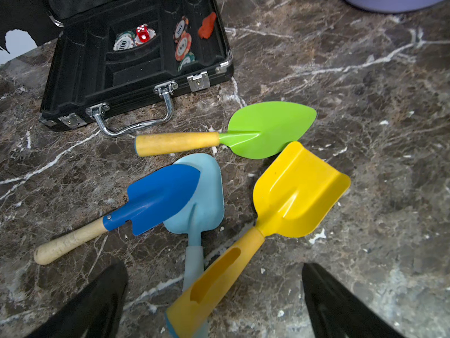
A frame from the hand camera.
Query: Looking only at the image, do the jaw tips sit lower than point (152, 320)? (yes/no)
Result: No
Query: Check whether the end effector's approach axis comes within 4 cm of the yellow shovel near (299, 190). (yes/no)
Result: No
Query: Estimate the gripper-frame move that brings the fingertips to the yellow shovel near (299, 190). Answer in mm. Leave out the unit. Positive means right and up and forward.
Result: [89, -24, 102]
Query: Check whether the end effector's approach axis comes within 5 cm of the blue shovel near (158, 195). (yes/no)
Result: No
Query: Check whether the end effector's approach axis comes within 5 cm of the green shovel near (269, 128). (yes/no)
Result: No
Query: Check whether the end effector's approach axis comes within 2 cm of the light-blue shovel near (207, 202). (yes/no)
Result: No
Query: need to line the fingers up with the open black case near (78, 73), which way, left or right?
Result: left
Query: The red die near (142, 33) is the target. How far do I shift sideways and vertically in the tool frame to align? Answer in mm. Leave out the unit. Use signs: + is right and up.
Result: [-119, 128]
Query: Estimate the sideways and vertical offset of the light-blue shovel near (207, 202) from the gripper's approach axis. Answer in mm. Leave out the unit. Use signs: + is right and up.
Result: [-6, -41]
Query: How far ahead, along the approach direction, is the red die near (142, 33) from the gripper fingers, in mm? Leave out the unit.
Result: 313
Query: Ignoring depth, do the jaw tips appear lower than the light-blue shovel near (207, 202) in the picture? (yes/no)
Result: Yes
